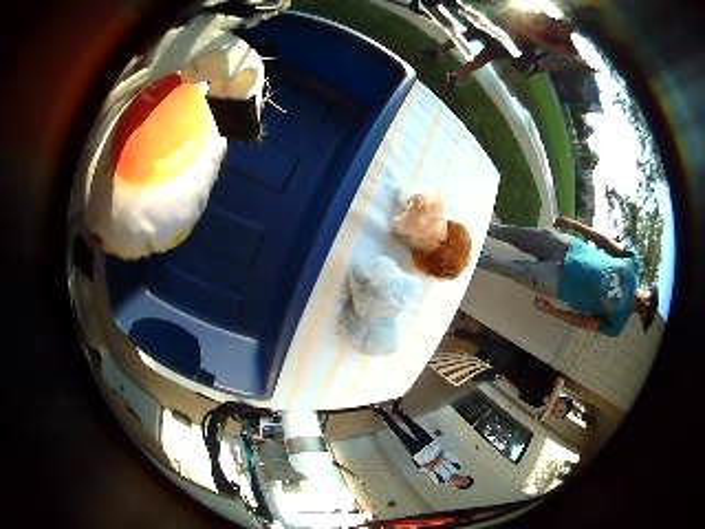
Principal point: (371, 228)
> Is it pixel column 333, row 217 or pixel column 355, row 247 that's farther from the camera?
I think pixel column 355, row 247.
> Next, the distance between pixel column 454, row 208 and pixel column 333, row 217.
About 0.275 meters, straight-line.
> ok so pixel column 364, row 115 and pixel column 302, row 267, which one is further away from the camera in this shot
Pixel column 364, row 115 is further away.
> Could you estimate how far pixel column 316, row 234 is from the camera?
Maybe 0.118 meters.
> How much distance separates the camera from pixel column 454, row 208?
Estimated at 0.302 meters.
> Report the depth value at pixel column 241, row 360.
Approximately 0.142 meters.
